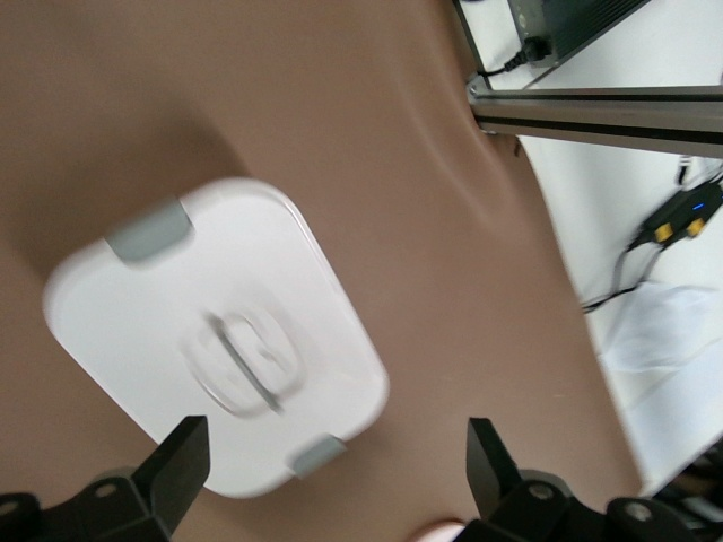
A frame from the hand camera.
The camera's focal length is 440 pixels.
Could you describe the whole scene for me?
A white rectangular container lid with rounded corners, grey clips and a handle in the middle sits on a brown surface. Two black gripper fingers come in from the bottom edge of the picture. To the right there is a metal bar, with black electronics, cables and some pale crumpled material on a white surface beyond the brown one.
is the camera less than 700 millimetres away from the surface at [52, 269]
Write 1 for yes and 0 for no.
1
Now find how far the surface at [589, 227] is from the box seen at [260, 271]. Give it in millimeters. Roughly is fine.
around 597 millimetres
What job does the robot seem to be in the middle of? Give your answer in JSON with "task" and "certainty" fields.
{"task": "possibly reaching towards a white lidded container to open or move it", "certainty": "low"}
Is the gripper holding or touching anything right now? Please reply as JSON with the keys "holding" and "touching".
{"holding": null, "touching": null}
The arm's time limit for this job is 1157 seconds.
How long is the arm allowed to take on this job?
1157 seconds
